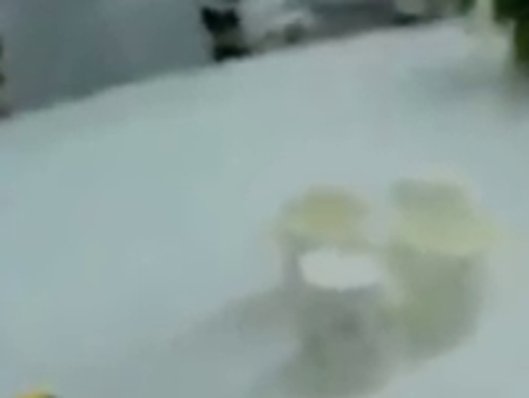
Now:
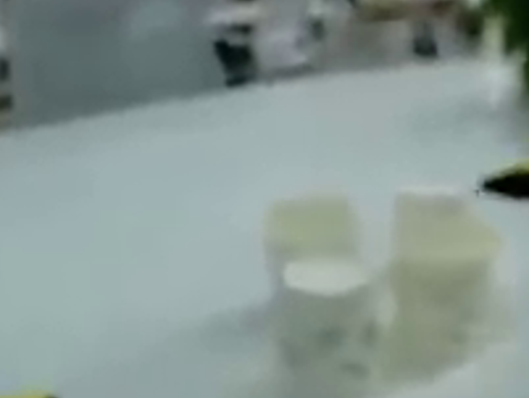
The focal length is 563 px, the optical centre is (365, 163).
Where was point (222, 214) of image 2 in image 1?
[225, 199]
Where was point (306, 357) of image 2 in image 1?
[321, 349]
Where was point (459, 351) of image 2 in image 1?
[462, 334]
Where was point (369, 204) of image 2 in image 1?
[368, 183]
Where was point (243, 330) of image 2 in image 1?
[256, 320]
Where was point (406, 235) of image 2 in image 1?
[410, 227]
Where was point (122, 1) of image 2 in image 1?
out of view
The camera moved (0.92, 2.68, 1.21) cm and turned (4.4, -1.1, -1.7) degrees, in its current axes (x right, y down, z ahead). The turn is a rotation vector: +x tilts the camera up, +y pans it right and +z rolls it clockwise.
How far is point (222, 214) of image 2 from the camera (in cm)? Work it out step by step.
In image 1: (225, 199)
Lens distortion: small
Corrected for the turn = (225, 199) rotated by (-4.4, 1.1, 1.7) degrees = (234, 238)
Shift in y = 238 − 214 = 24 px
Pixels from centre = 238 − 163 = 75 px
Depth = (focal length × move down − pixels from centre × move ahead) ÷ shift = (563 × 2.68 − 75 × 1.21) ÷ 24 = (1508.84 − 90.75) ÷ 24 = 1418.09 ÷ 24 = 59.1 cm
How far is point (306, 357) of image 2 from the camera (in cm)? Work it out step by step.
In image 1: (321, 349)
Lens distortion: too large to triangulate
Depth by eye ≈ 30.5 cm
